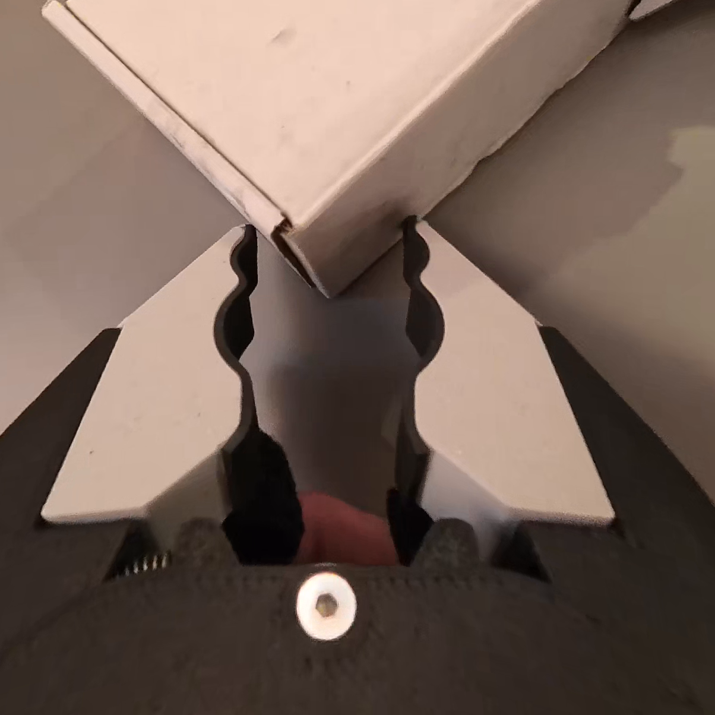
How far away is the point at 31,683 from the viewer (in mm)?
48

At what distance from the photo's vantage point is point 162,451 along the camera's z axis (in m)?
0.07

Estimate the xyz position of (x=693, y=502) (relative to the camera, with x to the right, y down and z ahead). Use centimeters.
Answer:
(4.3, 1.8, 7.0)

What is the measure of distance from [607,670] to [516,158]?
0.14 metres

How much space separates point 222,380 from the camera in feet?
0.27

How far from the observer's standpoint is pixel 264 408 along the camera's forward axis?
15.5cm

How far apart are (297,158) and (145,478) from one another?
0.245 ft

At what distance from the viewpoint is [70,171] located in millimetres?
172

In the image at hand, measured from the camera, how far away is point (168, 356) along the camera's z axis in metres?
0.09

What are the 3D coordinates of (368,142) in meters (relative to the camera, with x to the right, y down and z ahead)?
(0.002, -0.050, 0.103)

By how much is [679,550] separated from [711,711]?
1.6 cm

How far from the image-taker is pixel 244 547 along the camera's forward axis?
0.484 feet

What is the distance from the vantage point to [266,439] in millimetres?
153

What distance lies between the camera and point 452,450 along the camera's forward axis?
0.07 metres

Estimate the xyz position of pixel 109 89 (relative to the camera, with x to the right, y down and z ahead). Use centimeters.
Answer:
(-10.3, -11.0, 17.4)
